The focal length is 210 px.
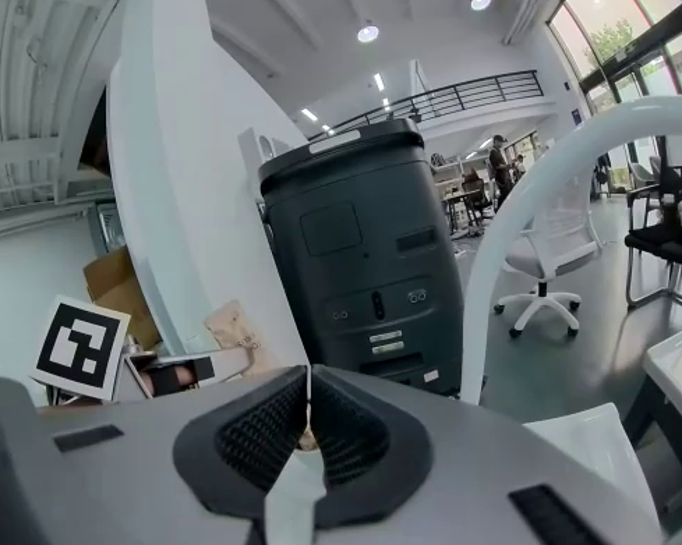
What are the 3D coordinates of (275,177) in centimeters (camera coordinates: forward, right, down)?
(51.0, -16.9, -25.2)

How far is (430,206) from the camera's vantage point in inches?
21.72

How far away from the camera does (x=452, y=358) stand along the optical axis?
655 millimetres

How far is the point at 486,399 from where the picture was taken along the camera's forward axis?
709 mm

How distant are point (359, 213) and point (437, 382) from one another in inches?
24.25

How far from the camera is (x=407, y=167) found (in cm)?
52.4

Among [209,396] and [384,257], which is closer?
[209,396]

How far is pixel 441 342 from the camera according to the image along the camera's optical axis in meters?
0.635

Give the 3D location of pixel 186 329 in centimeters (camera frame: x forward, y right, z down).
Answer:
(40.4, -35.4, 13.7)

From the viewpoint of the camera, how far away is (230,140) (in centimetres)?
44.8

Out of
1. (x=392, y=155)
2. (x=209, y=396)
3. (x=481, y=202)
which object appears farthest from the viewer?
(x=481, y=202)

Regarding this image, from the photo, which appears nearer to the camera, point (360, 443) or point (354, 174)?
point (360, 443)

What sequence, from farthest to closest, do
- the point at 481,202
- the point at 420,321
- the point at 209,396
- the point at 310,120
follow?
the point at 310,120, the point at 481,202, the point at 420,321, the point at 209,396

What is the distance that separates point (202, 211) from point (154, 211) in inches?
4.39

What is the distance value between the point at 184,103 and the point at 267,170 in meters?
0.258

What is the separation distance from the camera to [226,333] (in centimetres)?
20.6

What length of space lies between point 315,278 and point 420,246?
0.303 m

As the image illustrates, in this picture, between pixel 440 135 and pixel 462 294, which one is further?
pixel 440 135

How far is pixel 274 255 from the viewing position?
60.6 cm

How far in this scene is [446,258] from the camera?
0.590 metres

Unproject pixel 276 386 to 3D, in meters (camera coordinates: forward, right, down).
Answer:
(0.084, -0.027, 0.051)

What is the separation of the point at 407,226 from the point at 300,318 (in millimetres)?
413

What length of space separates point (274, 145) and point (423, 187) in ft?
6.121
